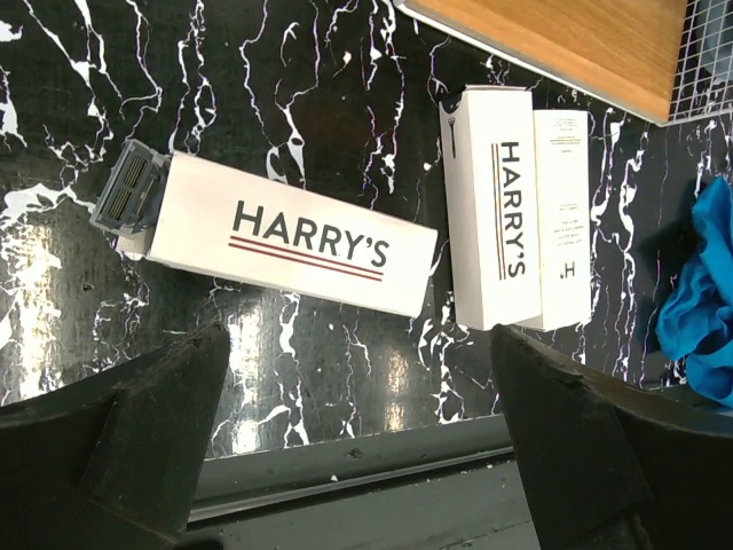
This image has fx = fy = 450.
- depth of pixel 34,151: 9 inches
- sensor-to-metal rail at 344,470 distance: 13 inches
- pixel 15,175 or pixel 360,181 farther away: Pixel 360,181
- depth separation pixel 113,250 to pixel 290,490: 3 inches
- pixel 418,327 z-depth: 13 inches
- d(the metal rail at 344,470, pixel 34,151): 11 inches
